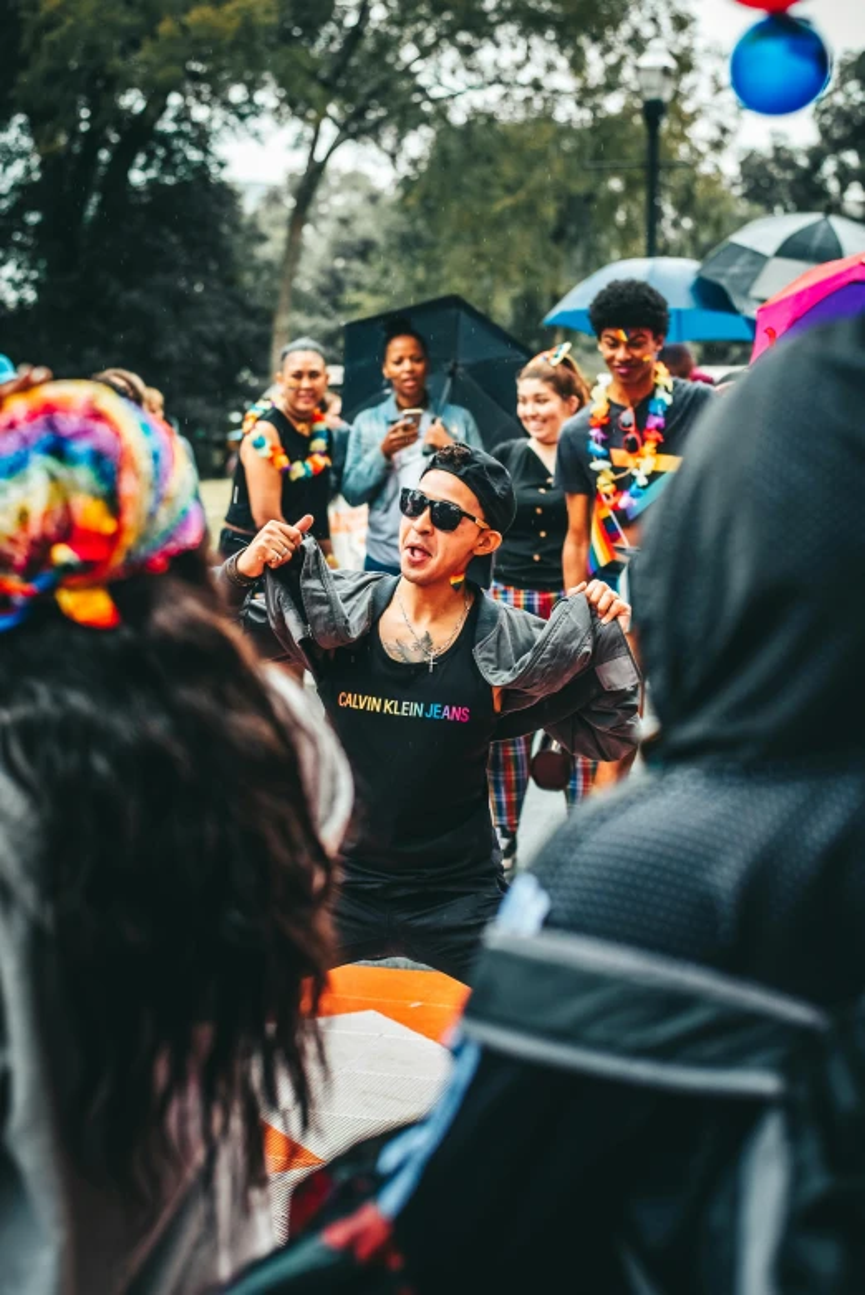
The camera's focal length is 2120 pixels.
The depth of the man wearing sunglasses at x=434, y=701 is 499 centimetres.
